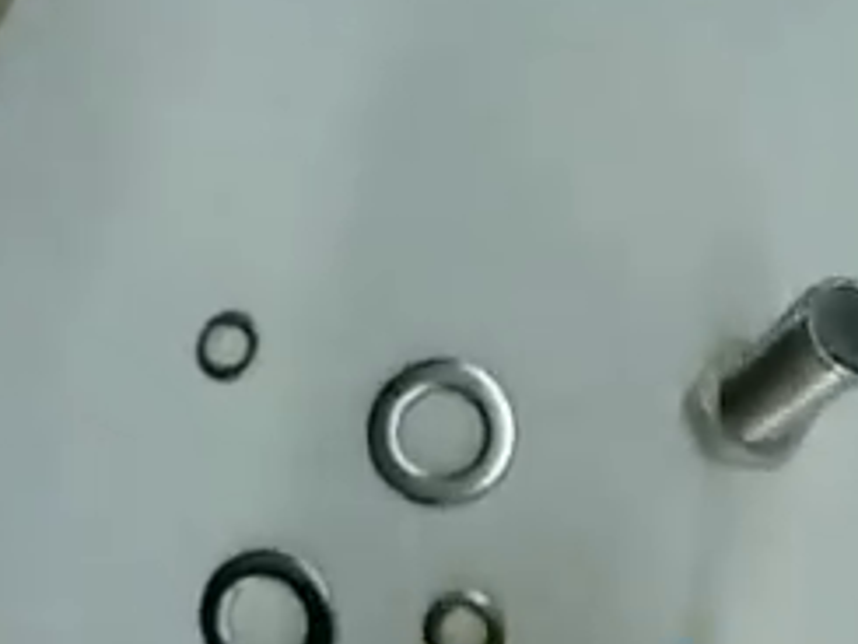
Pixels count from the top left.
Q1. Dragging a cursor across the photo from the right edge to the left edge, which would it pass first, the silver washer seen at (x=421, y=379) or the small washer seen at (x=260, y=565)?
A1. the silver washer

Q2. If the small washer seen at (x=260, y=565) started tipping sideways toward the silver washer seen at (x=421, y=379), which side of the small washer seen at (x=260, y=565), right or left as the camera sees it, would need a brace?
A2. right

